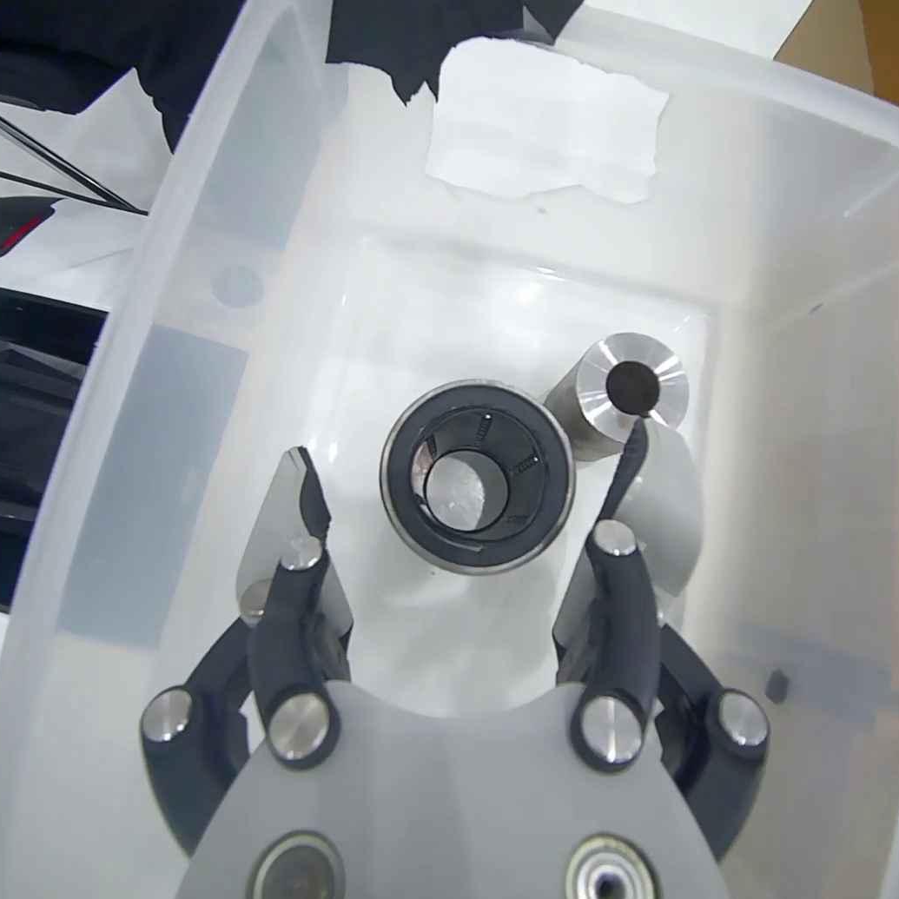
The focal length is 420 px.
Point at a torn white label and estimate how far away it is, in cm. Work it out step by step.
Position in the image: (525, 119)
Opposite edges: (436, 105), (656, 146)
Apparent size = √((656 − 436)² + (146 − 105)²) = 224 px
True size ≈ 7.0 cm
Distance from the camera = focal length × true size ÷ apparent size = 420 × 7.0 ÷ 224 = 13.1 cm
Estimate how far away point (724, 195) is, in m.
0.136
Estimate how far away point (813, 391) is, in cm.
13.2
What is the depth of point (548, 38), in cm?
10.2
